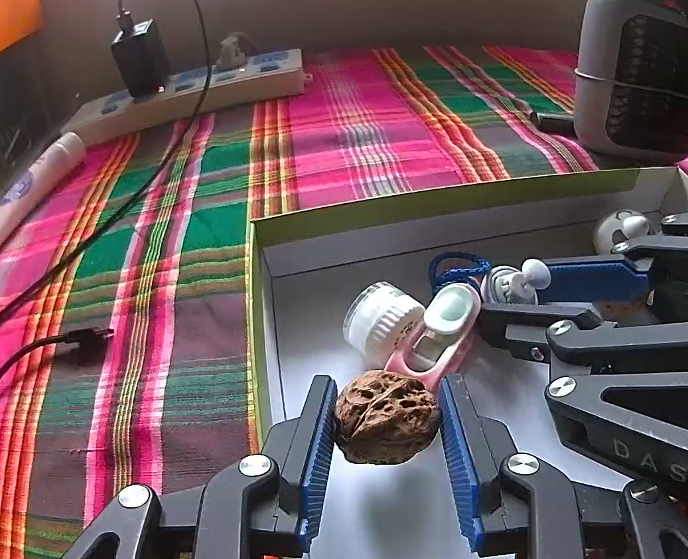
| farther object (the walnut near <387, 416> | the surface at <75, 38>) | the surface at <75, 38> |
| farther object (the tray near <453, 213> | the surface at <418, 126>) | the surface at <418, 126> |
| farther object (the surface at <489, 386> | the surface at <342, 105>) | the surface at <342, 105> |
